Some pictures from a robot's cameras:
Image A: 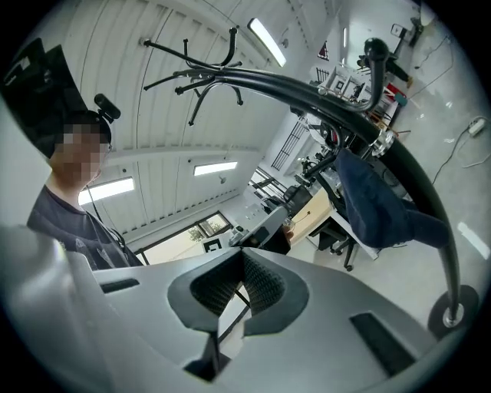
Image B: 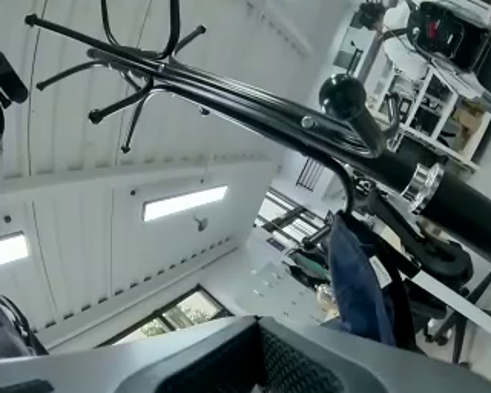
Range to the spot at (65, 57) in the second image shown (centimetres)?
120
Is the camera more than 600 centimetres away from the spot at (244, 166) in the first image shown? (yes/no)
No
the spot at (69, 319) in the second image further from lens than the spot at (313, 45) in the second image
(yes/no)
No
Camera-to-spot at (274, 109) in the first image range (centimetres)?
286
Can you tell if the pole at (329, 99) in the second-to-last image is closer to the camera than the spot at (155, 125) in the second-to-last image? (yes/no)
Yes
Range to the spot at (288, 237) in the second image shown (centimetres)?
461
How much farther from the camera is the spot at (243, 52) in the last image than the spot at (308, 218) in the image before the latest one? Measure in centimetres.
131
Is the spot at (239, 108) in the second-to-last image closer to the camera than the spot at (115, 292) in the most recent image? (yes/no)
Yes
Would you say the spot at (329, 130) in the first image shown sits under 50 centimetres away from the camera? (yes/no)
No
